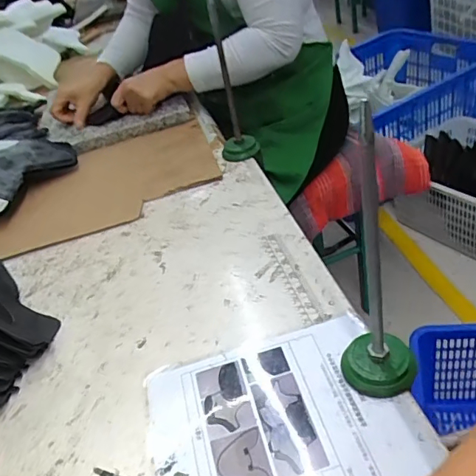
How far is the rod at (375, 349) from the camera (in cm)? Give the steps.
Endpoints: (362, 101), (412, 384)
True span ≈ 20.4 cm
Apparent span = √((412 - 362)² + (384 - 101)²) = 287 px
Focal length ≈ 490 px
Distance from the camera = focal length × true span / apparent span = 490 × 20.4 / 287 = 34.8 cm
